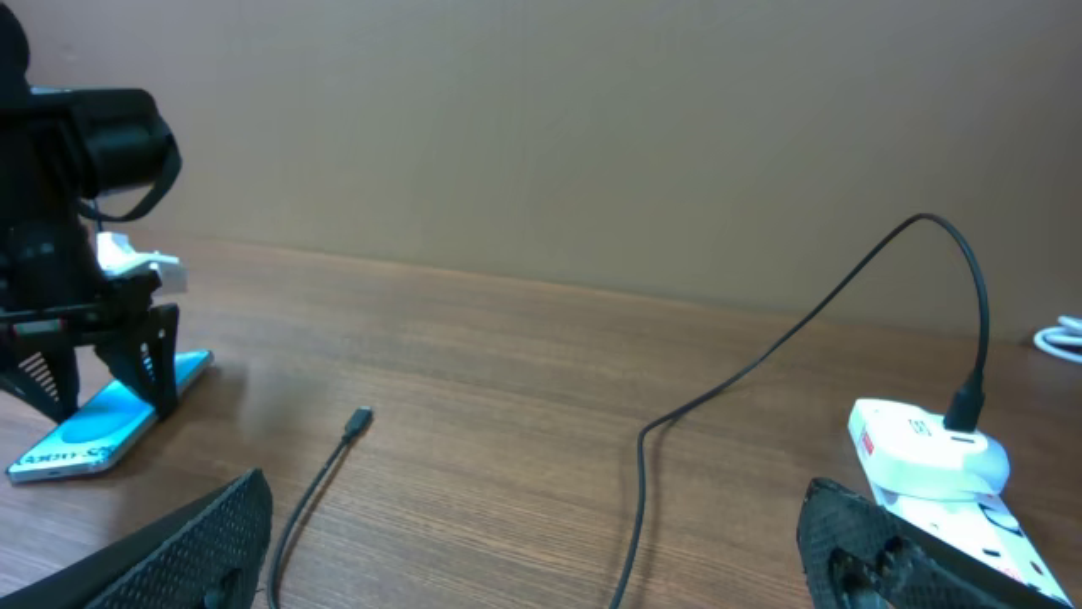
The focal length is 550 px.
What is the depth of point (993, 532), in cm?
29.6
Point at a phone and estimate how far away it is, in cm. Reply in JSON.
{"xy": [88, 442], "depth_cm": 36.3}
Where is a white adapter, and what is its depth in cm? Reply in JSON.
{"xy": [925, 462], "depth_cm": 30.4}
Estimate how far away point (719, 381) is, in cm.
47.3
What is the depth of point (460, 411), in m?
0.43
